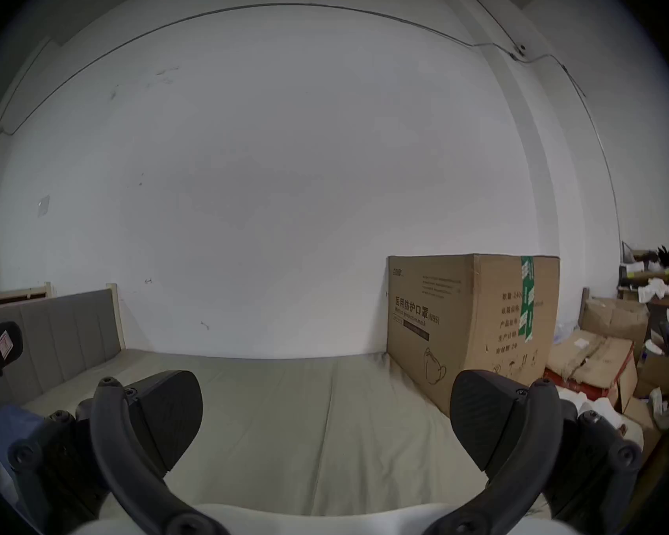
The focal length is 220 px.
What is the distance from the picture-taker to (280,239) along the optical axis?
3.346ft

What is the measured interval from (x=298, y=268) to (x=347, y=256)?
0.242 meters

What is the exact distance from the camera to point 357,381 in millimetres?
809

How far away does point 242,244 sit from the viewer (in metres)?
0.989

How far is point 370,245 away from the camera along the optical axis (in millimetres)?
1093

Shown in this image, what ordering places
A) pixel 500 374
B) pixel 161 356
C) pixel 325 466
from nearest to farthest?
pixel 325 466 → pixel 500 374 → pixel 161 356

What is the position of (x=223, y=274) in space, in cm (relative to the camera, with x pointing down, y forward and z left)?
(3.1, 97.5, 52.7)

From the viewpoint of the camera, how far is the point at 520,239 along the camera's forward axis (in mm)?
1215

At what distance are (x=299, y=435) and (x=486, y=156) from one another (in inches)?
68.58

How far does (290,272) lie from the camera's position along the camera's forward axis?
103.2 cm

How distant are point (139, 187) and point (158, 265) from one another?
46.4 centimetres

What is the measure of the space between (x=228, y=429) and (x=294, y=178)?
1.046 meters

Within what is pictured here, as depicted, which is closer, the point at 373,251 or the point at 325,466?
the point at 325,466

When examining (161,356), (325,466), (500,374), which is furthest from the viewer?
(161,356)

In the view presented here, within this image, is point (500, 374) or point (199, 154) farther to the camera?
point (199, 154)

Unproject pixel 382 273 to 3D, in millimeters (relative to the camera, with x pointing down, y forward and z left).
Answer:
(27, 1110, -240)

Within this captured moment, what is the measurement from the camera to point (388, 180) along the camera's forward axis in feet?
3.568

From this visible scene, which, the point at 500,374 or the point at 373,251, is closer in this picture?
the point at 500,374

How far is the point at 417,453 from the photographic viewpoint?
0.401 meters

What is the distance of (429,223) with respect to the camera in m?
1.130

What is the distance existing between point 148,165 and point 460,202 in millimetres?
1789

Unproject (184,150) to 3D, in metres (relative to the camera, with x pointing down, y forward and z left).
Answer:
(-0.629, 0.904, 0.791)

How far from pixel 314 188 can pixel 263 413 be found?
96.2 centimetres
